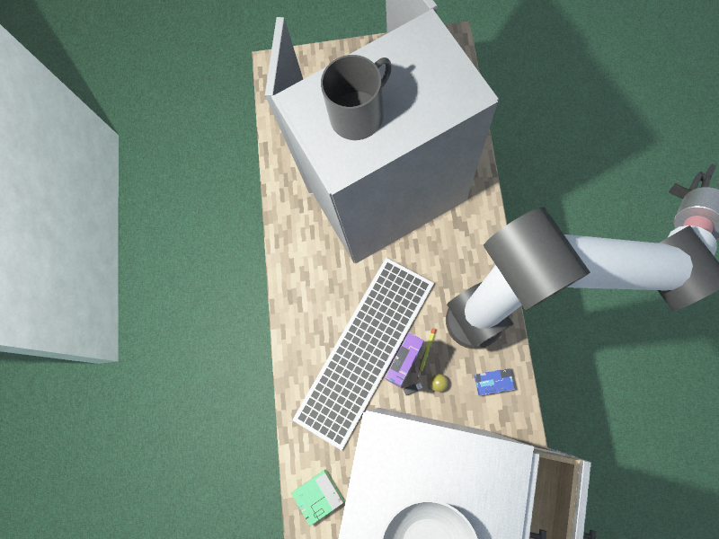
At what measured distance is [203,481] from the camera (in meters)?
1.820

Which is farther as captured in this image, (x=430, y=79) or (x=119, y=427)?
(x=119, y=427)

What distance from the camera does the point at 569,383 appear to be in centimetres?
180.4

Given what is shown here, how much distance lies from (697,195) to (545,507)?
62.0cm

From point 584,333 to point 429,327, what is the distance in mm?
835

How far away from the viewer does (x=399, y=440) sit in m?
0.792

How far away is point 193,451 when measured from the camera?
72.67 inches

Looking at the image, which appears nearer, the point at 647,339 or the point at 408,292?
the point at 408,292

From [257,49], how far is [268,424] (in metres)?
1.465

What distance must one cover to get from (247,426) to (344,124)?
4.300 feet

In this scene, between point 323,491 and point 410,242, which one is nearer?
point 323,491

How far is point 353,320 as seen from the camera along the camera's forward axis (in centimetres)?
126.7

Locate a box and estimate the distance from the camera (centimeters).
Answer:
(494,382), 120.3 centimeters

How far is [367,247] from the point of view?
4.071 ft

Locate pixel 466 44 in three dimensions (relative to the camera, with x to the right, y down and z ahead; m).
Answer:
(0.283, -0.593, 1.431)

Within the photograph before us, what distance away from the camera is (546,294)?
0.702 meters

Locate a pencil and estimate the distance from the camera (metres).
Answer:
(426, 351), 1.242 metres

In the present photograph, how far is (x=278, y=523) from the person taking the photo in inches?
69.73

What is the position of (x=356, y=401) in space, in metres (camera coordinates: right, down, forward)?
(-0.007, 0.296, 1.221)
